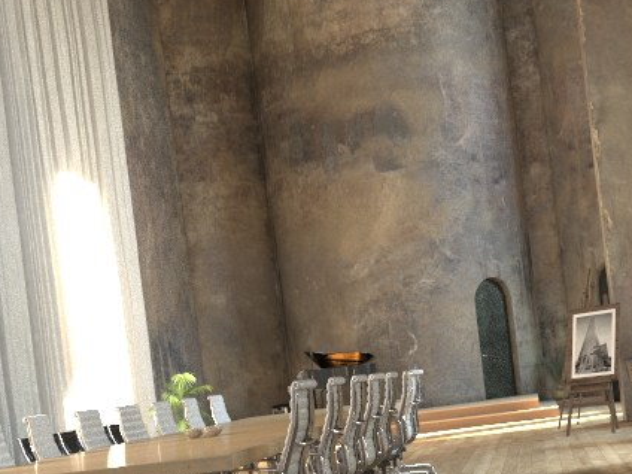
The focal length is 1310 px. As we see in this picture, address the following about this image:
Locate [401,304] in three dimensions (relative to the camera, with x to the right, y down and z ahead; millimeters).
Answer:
(1595, 1280, 24760)

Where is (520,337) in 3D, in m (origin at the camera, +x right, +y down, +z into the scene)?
(3.92, 1.95, 25.47)

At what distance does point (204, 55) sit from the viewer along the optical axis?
2657 centimetres

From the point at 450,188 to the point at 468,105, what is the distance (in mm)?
1643

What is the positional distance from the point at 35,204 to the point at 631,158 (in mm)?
7875

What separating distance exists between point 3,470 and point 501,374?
1954 cm

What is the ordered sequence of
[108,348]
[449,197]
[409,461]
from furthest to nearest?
[449,197] > [108,348] > [409,461]

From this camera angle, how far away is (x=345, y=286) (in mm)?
25148

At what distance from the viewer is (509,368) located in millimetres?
25373

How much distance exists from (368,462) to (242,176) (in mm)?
18473

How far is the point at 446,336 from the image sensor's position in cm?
2470

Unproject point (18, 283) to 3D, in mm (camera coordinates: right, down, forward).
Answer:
(-3732, 574, 16351)

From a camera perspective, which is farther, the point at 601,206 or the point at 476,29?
the point at 476,29

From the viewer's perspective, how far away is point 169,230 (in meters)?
24.6

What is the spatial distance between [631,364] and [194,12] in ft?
49.6

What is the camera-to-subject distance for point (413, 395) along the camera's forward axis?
36.8ft

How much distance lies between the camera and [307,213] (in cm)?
2572

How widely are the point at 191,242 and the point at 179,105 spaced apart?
8.78ft

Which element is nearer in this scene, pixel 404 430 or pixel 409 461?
pixel 404 430

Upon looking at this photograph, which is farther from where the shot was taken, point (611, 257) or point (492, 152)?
point (492, 152)

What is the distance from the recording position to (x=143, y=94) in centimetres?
2429

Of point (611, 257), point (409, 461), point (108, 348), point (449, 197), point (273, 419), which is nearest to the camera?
point (273, 419)

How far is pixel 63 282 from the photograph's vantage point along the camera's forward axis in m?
18.0
